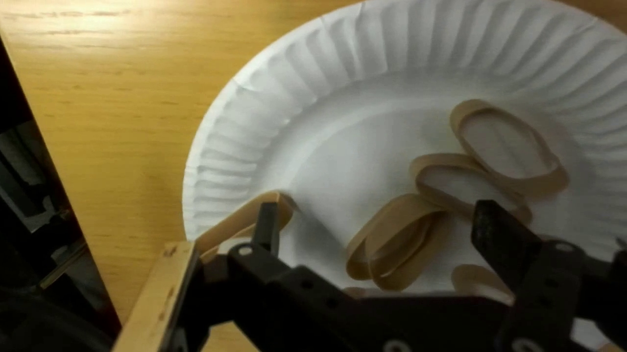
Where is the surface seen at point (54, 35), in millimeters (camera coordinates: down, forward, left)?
(-62, 159, 114)

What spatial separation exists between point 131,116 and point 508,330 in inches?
6.83

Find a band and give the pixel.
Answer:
[544,183]

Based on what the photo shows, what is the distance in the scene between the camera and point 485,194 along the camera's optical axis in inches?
6.56

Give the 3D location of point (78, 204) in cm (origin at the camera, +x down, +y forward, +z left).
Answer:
(1.6, 20.5, 13.4)

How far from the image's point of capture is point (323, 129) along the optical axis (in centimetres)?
16.1

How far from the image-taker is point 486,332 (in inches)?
3.29

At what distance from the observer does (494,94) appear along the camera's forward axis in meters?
0.146

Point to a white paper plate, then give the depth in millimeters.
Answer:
(220, 161), 173 millimeters

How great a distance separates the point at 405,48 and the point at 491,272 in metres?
0.123

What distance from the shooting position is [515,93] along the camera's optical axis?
0.144 meters

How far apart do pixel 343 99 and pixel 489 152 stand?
0.067 m

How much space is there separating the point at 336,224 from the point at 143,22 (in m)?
0.128

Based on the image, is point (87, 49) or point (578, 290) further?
point (87, 49)

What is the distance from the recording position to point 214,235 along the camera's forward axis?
0.178 metres

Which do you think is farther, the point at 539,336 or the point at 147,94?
the point at 147,94

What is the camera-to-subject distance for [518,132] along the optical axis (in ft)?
0.494

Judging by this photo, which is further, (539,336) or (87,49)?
(87,49)

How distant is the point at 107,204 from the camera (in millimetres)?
203
